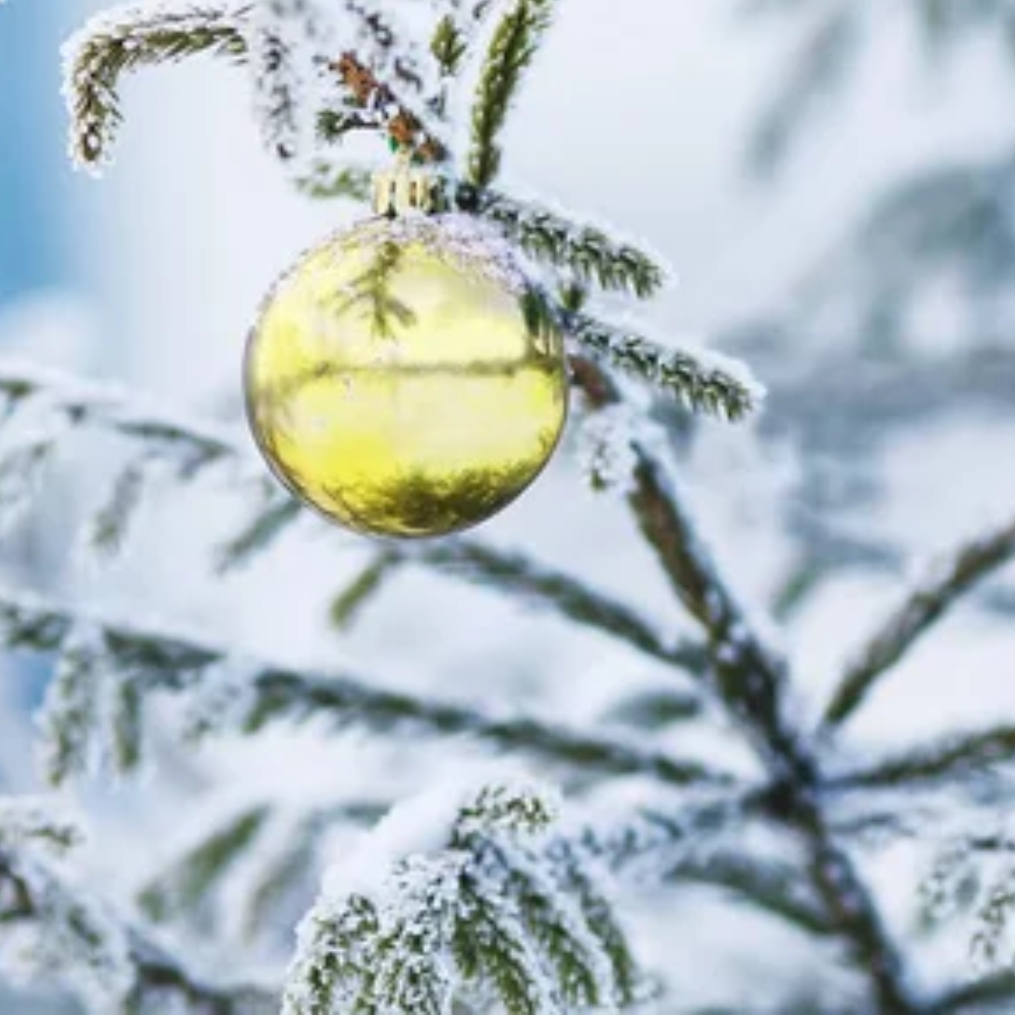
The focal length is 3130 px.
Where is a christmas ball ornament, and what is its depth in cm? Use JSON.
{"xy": [407, 372], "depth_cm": 63.2}
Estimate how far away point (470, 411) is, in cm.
63.4
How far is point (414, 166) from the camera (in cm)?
68.3
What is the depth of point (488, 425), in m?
0.635
